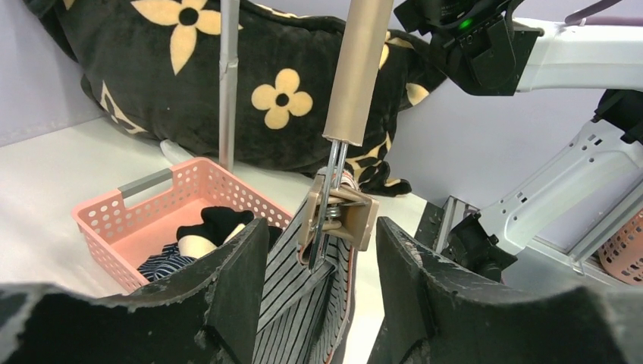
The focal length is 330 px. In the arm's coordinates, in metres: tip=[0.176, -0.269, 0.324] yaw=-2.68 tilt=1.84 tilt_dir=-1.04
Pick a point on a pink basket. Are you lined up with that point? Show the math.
Pink basket: pixel (128, 233)
Spot straight below the gripper: (322, 223)
Offset right in the image ≈ -0.232 m
Offset up in the image ≈ 0.244 m (measured parallel to the ground, though from here the point appears below the landing spot)
Image right, in the arm's axes = (cos(yaw), sin(yaw)) = (cos(-2.68), sin(-2.68)) = (-0.895, -0.445)
Image up, in the arm's axes = (-sin(yaw), cos(yaw)) = (0.445, -0.895)
Move = offset right × image right + offset up × image up = -0.232 × (-0.895, -0.445) + 0.244 × (0.445, -0.895) = (0.316, -0.115) m
New position = tip + move = (0.176, -0.269) + (0.316, -0.115) = (0.492, -0.384) m
Length of the move = √(0.316² + (-0.115)²) = 0.336 m
Lined up (within 0.02 m)? 0.336 ≥ 0.02, so no
